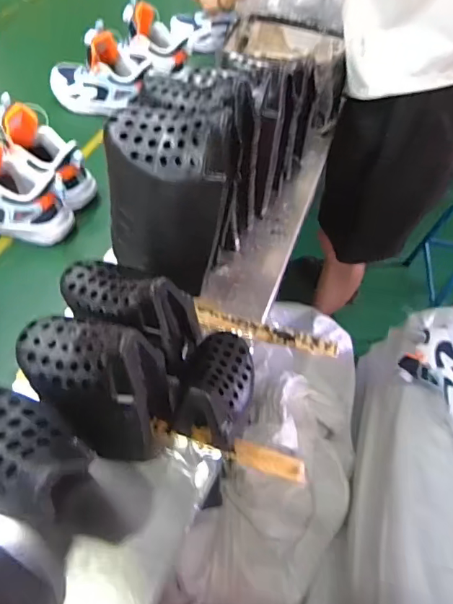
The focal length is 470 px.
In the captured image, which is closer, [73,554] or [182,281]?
[73,554]

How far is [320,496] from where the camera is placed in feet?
3.02

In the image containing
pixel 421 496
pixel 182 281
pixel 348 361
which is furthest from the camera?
pixel 348 361

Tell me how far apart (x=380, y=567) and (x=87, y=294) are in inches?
25.92

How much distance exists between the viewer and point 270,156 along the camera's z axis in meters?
0.62

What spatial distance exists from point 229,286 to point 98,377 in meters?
0.27

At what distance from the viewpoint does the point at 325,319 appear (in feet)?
3.96

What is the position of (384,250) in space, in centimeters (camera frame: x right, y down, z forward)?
(32.7, -10.7, 96.8)

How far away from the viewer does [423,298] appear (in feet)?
5.09

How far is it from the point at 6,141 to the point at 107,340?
1.457ft

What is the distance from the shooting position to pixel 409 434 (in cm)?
86.4

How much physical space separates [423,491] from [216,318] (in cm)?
51.0

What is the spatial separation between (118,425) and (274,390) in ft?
1.52

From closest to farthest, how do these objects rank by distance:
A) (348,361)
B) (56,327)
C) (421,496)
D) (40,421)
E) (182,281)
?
(40,421) → (56,327) → (182,281) → (421,496) → (348,361)

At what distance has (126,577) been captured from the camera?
1.394 feet

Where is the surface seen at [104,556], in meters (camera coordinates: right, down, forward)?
(-0.112, 0.233, 0.431)

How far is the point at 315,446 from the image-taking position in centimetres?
93.9

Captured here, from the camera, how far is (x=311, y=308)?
1232 mm

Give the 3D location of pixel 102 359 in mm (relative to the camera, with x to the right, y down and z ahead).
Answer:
(-101, 47, 382)

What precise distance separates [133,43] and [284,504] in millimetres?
927

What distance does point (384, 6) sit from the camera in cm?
70.5

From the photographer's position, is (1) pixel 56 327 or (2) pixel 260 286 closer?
(1) pixel 56 327
